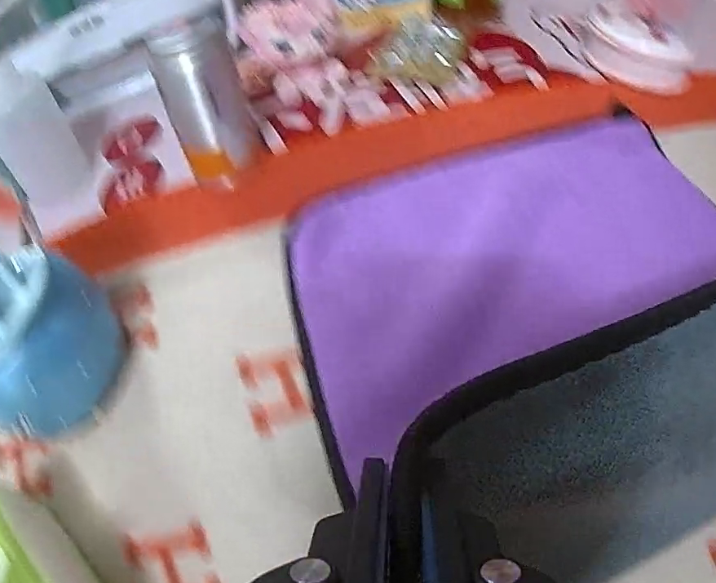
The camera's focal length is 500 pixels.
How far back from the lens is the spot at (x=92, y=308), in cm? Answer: The depth is 23.9 cm.
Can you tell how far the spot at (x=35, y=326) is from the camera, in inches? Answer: Approximately 8.0 in.
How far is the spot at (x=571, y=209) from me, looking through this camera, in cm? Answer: I'd say 28.4 cm.
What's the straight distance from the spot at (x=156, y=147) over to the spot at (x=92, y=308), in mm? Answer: About 193 mm.
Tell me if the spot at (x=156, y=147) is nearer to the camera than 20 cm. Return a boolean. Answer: false
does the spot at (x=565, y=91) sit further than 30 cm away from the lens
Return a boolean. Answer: true
